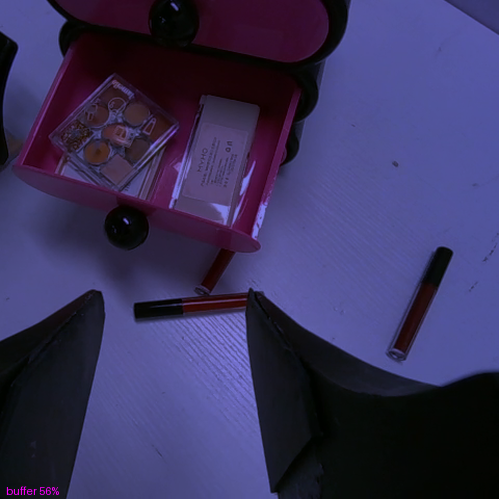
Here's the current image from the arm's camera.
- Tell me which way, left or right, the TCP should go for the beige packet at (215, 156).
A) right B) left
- A)
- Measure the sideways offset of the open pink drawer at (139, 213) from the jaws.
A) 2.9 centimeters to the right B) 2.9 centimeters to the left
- B)
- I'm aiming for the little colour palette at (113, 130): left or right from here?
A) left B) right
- A)
